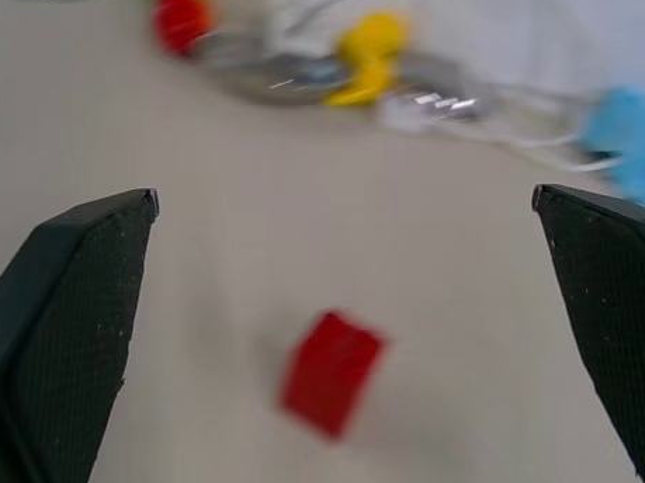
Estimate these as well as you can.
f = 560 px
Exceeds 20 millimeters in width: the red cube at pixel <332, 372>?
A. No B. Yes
B.
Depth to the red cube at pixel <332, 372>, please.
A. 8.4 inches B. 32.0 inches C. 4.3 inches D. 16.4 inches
A.
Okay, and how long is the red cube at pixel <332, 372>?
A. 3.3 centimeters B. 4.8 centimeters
B.
